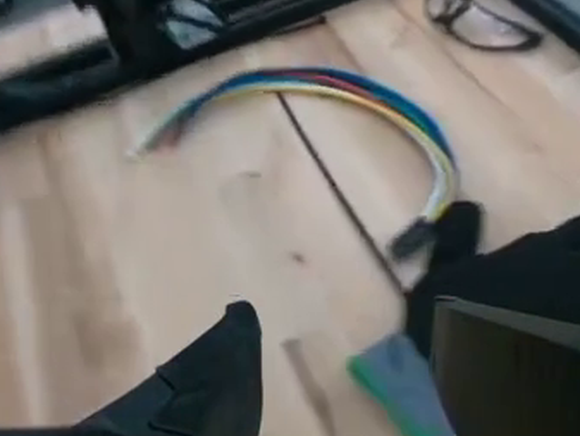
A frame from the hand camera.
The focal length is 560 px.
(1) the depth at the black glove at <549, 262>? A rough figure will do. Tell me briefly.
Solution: Around 366 millimetres.
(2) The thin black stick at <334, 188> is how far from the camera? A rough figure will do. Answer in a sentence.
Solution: It's about 459 millimetres away.
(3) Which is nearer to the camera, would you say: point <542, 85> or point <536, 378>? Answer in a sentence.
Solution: Point <536, 378> is the nearer one.
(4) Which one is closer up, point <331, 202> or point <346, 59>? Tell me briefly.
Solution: Looks like point <331, 202>.
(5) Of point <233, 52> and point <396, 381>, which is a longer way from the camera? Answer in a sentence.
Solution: Point <233, 52> is the more distant one.
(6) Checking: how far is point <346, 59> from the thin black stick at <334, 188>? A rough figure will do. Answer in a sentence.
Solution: My estimate is 163 millimetres.
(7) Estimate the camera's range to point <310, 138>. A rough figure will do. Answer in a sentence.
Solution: Its depth is about 494 millimetres.
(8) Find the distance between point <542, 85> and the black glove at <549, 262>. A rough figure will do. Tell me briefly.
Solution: Roughly 206 millimetres in a straight line.
